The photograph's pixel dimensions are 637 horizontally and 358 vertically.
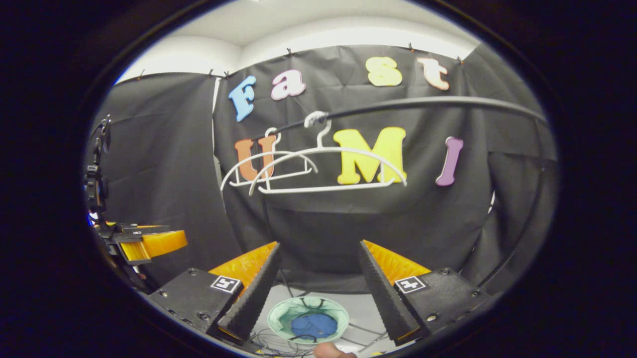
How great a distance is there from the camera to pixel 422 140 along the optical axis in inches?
25.37

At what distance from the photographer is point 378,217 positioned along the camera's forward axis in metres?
0.785

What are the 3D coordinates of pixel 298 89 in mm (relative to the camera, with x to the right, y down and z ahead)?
(-116, -573, 716)

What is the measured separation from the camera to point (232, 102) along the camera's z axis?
2.661ft

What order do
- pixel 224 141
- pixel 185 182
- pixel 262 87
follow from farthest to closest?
pixel 224 141, pixel 262 87, pixel 185 182

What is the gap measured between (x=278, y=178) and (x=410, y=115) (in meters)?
0.791

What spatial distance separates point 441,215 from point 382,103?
85.6 centimetres

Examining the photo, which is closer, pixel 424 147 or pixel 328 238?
pixel 424 147

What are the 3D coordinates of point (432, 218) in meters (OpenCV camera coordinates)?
(0.638, 0.229, 0.719)

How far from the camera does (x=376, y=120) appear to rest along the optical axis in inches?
26.48

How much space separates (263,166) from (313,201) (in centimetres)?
35.2

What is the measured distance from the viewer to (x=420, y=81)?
566 mm

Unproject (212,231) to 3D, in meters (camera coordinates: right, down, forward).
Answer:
(-0.666, 0.345, 0.779)

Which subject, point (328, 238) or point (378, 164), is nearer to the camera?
point (378, 164)

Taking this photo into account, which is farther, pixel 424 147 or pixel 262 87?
pixel 262 87

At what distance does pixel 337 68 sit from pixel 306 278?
4.998ft

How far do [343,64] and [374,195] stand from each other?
836mm

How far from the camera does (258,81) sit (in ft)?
2.454

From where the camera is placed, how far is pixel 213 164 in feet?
2.754

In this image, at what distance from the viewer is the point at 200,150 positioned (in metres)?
0.739

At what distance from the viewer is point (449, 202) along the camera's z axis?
26.63 inches

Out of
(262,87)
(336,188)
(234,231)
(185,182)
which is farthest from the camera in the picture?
(234,231)

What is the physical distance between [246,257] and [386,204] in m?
0.754
